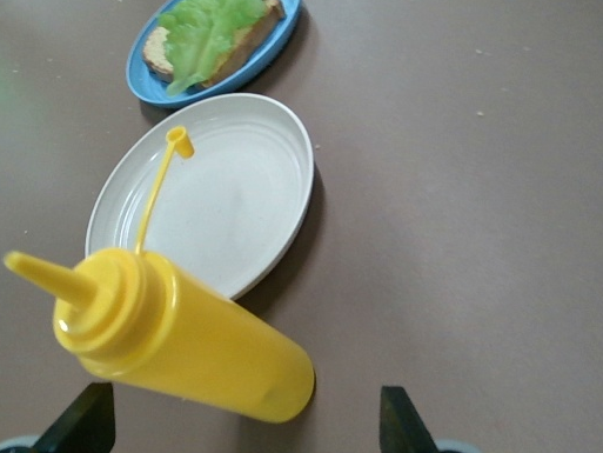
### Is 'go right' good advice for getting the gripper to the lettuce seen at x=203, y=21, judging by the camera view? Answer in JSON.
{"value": "no"}

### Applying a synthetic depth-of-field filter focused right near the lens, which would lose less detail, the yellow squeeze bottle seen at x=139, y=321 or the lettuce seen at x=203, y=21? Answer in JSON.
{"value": "the yellow squeeze bottle"}

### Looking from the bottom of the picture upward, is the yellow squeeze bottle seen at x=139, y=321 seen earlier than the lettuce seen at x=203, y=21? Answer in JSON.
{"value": "yes"}

